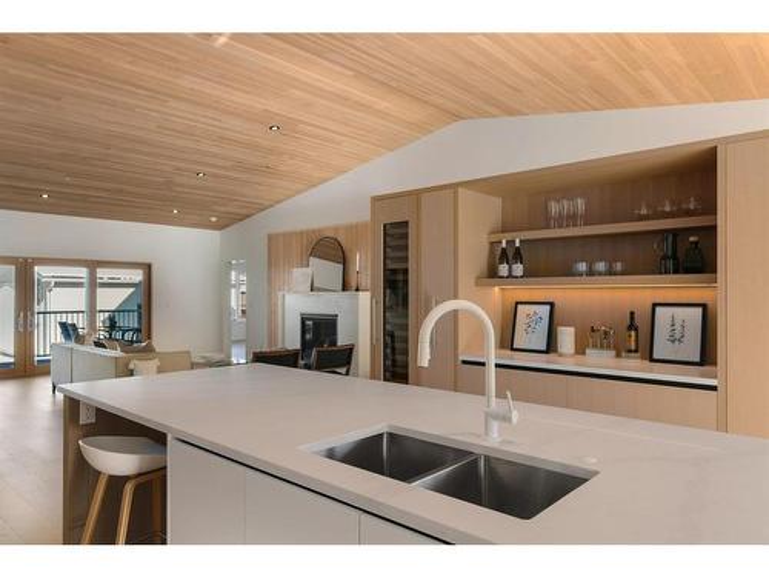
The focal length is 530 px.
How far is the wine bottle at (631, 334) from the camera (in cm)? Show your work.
Edges: (632, 310), (631, 354)
Physical span ≈ 28.9 cm
Apparent span = √((632 - 631)² + (354 - 310)²) = 44 px
Depth = focal length × physical span / apparent span = 530 × 28.9 / 44 = 348.1 cm
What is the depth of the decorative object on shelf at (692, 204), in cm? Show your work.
Edges: (680, 206), (701, 206)
Physical span ≈ 13.1 cm
Apparent span = 701 - 680 = 21 px
Depth = focal length × physical span / apparent span = 530 × 13.1 / 21 = 330.6 cm
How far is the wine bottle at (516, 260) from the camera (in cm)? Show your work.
Edges: (517, 238), (516, 278)
Physical span ≈ 29.8 cm
Apparent span = √((517 - 516)² + (278 - 238)²) = 40 px
Depth = focal length × physical span / apparent span = 530 × 29.8 / 40 = 394.9 cm
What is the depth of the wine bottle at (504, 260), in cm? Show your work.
Edges: (503, 239), (503, 278)
Physical span ≈ 29.9 cm
Apparent span = 278 - 239 = 39 px
Depth = focal length × physical span / apparent span = 530 × 29.9 / 39 = 406.3 cm
